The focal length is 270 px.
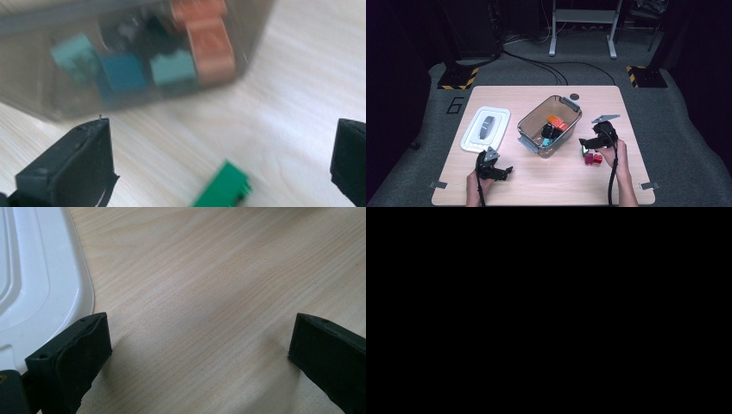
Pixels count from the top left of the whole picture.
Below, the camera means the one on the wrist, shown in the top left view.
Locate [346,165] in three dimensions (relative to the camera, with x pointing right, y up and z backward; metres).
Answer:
(0.053, -0.020, -0.083)

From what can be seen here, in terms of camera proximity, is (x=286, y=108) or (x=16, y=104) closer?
(x=16, y=104)

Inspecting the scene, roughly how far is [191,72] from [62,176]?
0.499 ft

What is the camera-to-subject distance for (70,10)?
0.115 metres

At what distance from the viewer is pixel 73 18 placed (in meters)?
0.116

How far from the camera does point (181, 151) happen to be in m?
0.218

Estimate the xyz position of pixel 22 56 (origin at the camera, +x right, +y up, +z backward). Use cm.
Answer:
(-8.3, 2.4, -14.7)

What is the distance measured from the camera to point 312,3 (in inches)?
10.56

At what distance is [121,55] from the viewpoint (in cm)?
16.5

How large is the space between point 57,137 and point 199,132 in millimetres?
121

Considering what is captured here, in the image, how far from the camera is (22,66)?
15.5 centimetres

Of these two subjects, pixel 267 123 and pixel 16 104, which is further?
pixel 267 123

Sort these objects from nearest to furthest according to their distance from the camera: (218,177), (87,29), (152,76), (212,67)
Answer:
1. (87,29)
2. (218,177)
3. (152,76)
4. (212,67)

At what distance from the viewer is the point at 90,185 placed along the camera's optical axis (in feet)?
0.260

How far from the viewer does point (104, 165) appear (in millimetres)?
88

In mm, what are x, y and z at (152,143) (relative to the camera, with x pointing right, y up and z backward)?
(-25, -33, -223)

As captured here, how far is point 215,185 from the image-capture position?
172mm

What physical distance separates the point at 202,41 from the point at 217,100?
5.1 centimetres

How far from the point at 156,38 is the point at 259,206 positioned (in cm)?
13.8

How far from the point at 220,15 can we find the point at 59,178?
202 millimetres

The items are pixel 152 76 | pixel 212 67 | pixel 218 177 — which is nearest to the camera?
pixel 218 177

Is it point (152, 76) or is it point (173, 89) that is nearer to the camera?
point (152, 76)

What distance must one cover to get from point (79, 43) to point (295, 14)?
21.2cm
